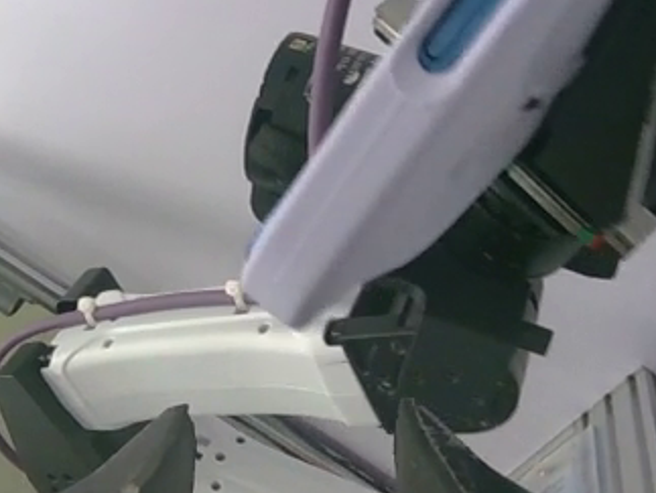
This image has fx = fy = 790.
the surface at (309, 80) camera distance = 10.1in.
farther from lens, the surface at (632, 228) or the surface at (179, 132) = The surface at (179, 132).
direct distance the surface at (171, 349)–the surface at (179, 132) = 15.2in.
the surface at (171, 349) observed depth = 13.8in.
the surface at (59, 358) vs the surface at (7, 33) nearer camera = The surface at (59, 358).
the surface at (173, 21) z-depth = 25.8in.
